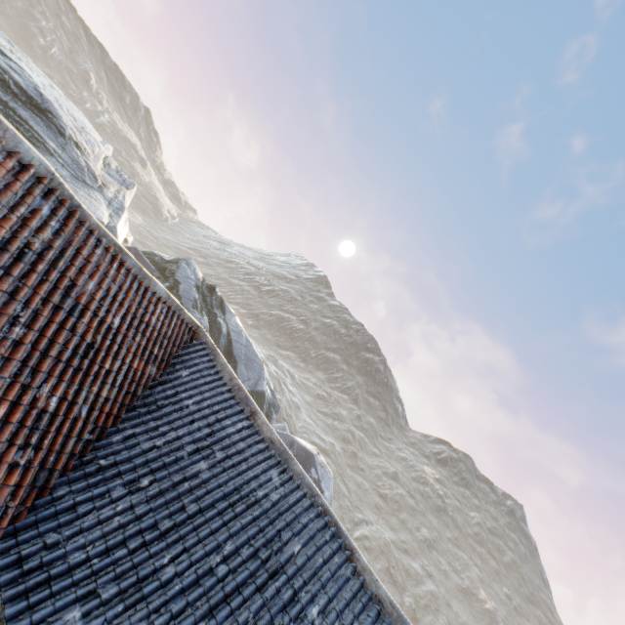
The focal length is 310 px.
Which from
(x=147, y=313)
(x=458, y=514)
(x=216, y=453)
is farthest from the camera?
(x=458, y=514)

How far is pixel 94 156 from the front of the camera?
1861cm

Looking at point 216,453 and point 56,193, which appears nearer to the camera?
point 56,193

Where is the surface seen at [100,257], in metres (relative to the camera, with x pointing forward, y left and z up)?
(5.12, 3.48, 0.90)

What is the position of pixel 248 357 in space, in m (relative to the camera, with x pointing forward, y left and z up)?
(23.50, 4.81, -3.41)

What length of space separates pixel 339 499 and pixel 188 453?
142ft

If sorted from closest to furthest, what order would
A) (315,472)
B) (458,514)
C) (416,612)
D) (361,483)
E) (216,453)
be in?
(216,453)
(315,472)
(416,612)
(361,483)
(458,514)

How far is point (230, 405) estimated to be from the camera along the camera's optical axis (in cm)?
650

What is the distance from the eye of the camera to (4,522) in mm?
3775

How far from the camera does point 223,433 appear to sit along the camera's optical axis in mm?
5965

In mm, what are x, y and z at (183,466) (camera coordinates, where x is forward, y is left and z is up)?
(5215, 2159, -2567)

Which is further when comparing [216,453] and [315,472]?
[315,472]

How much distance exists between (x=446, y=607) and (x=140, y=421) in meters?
58.9

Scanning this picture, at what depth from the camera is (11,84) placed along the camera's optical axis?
14734 millimetres

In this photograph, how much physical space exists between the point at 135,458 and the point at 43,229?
3683 mm

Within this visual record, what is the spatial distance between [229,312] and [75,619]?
21.3 meters

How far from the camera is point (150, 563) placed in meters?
4.13

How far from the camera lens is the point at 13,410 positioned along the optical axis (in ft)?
12.7

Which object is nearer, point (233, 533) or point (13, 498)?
point (13, 498)

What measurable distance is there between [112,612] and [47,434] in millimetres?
2338

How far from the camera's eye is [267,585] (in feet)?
14.4

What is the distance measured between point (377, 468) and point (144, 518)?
229 ft

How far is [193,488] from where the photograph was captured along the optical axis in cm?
503
